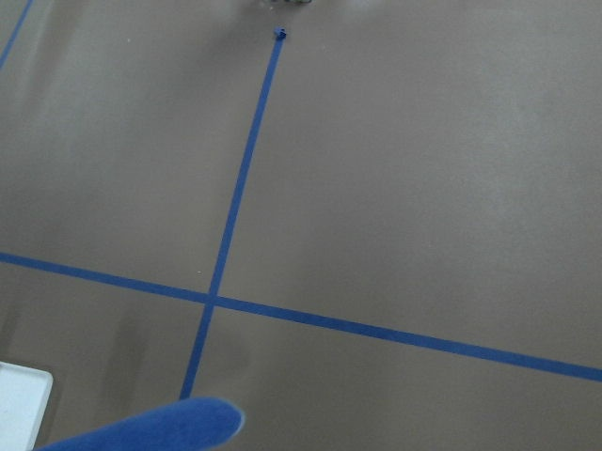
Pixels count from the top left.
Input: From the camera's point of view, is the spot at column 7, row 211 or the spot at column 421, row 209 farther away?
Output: The spot at column 7, row 211.
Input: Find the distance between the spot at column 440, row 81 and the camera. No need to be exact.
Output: 47 centimeters.
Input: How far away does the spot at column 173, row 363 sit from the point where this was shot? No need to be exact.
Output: 43 centimeters.
